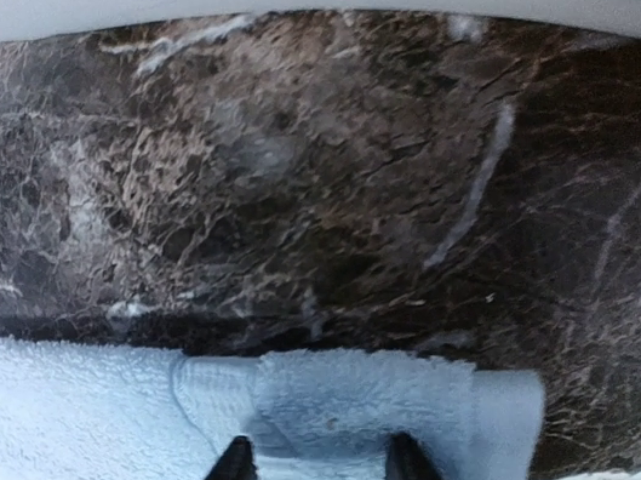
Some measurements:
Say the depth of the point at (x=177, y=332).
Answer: 0.107 meters or so.
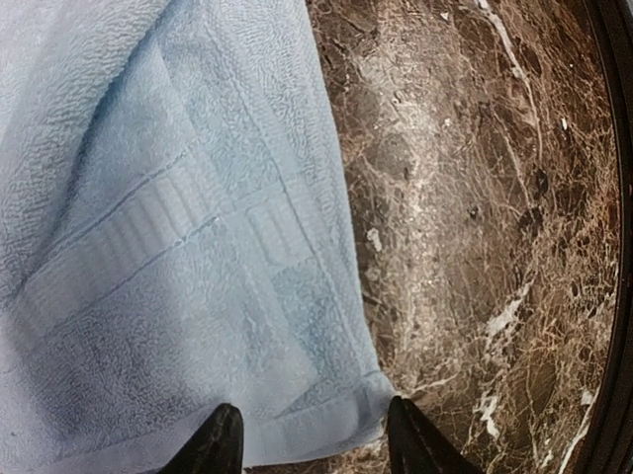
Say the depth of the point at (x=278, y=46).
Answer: 0.096 meters or so.
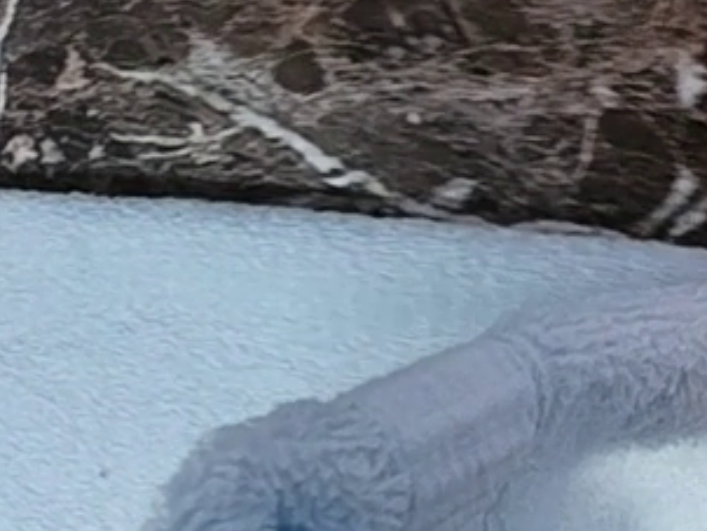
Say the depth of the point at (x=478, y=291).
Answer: 0.222 meters or so.
